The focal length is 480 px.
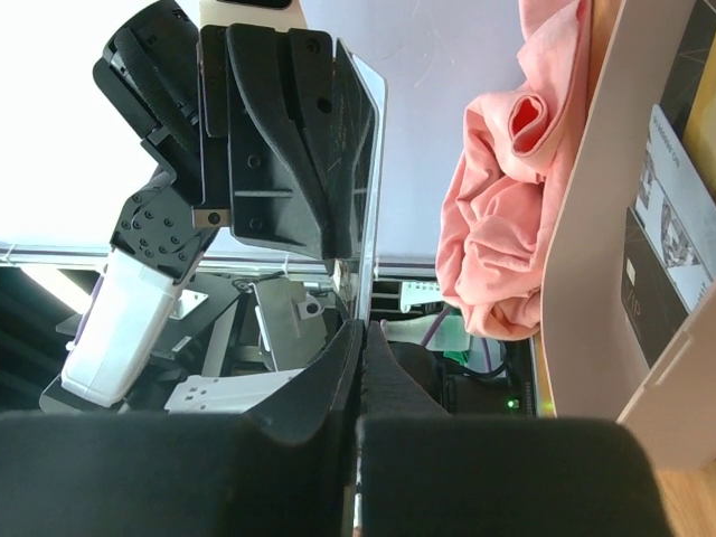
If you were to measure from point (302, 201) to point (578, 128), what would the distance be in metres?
0.201

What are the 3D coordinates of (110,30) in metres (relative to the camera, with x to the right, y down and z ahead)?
(-0.256, -0.246, 0.506)

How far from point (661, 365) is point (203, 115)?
216 mm

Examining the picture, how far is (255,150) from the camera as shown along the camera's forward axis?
0.756ft

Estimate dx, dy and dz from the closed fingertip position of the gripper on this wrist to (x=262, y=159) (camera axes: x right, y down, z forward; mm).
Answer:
(-47, -70, 80)

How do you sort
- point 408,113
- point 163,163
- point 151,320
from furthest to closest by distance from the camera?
1. point 408,113
2. point 151,320
3. point 163,163

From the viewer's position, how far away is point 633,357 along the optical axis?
208 millimetres

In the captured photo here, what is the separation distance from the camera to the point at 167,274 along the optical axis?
0.368 meters

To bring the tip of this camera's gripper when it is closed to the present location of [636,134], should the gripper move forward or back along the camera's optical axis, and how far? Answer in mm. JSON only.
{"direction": "forward", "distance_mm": 23}

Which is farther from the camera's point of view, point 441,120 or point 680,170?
point 441,120

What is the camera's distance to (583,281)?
0.739ft

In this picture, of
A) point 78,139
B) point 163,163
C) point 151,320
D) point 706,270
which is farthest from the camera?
point 78,139

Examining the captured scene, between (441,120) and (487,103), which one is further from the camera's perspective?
(441,120)

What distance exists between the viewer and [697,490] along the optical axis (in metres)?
0.170

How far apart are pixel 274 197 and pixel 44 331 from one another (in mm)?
2984

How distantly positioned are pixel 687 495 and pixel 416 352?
277 mm

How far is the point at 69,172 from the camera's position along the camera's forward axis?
2.398 feet

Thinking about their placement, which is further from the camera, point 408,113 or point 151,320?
point 408,113

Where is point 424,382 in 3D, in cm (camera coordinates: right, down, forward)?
(6.0, 10.1, 42.9)

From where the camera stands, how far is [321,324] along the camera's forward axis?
1114mm

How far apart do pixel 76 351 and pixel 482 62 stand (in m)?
0.467

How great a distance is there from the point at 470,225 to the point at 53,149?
0.594m

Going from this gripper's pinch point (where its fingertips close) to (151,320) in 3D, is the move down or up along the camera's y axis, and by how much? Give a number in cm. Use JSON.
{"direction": "down", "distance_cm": 2.4}

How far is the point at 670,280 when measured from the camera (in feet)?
0.510

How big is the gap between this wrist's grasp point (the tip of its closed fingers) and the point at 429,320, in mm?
753

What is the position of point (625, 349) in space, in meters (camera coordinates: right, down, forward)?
(0.123, 0.037, 0.213)

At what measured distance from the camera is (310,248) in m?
0.189
